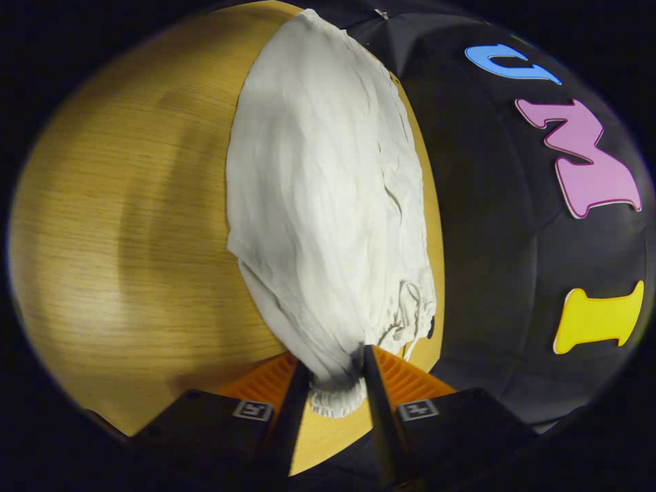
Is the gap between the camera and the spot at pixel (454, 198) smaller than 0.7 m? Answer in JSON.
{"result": true}
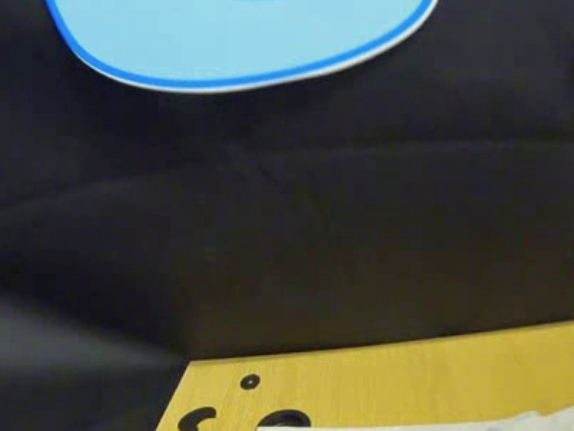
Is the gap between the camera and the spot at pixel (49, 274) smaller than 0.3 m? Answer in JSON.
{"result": false}
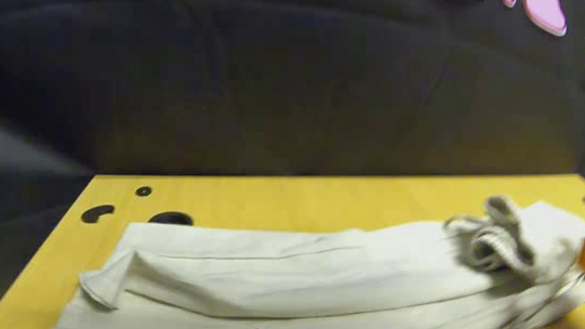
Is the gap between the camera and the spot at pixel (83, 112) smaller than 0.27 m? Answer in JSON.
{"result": false}
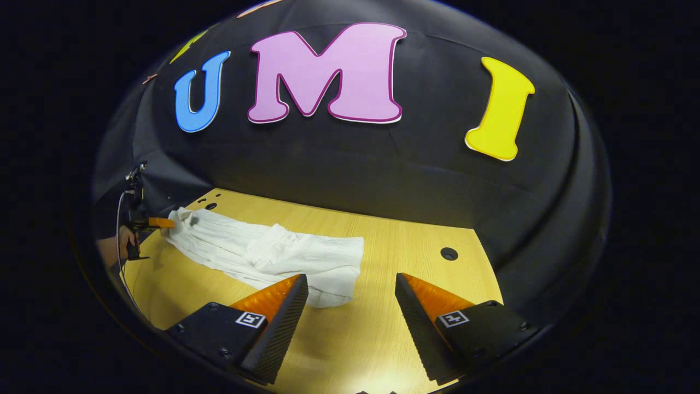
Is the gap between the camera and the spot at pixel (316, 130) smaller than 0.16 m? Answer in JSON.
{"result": false}
